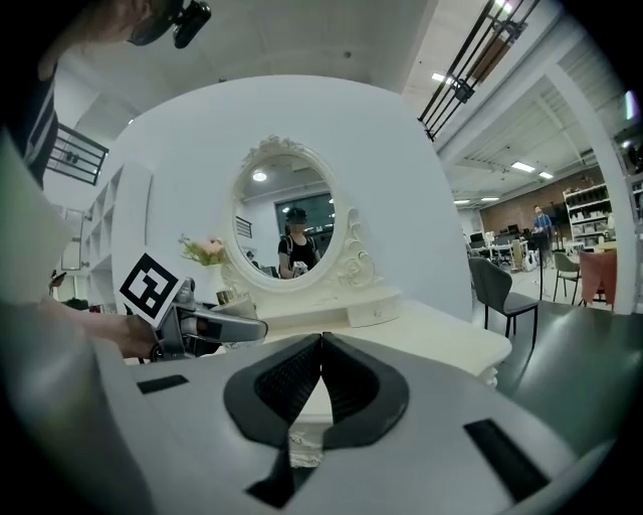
What is the distance between the camera and the spot at pixel (185, 265) (centimetres)?

Its depth is about 62.9 cm.

Which is farther from the spot the photo was taken from, the spot at pixel (376, 301) or the spot at pixel (314, 251)?

That would be the spot at pixel (314, 251).

Let me know the depth of the spot at pixel (339, 194). Answer in centimetres.

I'd estimate 58.4 cm.

Distance, the spot at pixel (314, 251) to the spot at pixel (433, 321) (centimetres)?

Close to 46.7 cm.

